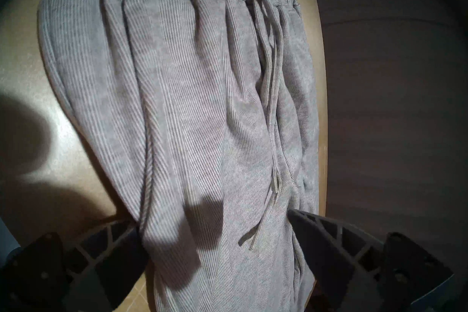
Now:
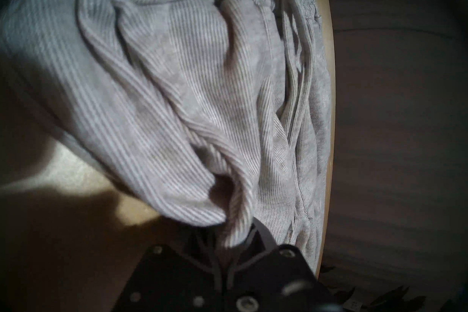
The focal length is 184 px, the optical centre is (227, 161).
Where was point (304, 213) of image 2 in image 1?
[290, 179]
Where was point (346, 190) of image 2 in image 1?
[346, 180]
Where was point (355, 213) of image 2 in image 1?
[356, 203]
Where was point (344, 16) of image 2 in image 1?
[338, 8]
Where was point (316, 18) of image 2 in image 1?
[294, 6]
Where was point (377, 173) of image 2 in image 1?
[376, 162]
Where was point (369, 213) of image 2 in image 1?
[369, 202]
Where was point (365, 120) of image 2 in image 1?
[362, 110]
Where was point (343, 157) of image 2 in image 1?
[342, 147]
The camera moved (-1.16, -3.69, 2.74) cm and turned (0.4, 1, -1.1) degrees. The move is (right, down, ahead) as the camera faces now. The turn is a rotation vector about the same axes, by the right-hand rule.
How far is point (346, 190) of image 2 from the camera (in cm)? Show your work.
In image 1: (346, 180)
Lens distortion: too large to triangulate
Depth ≈ 103.2 cm
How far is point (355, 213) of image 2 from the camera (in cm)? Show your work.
In image 1: (356, 203)
Lens distortion: too large to triangulate
Depth ≈ 105.6 cm
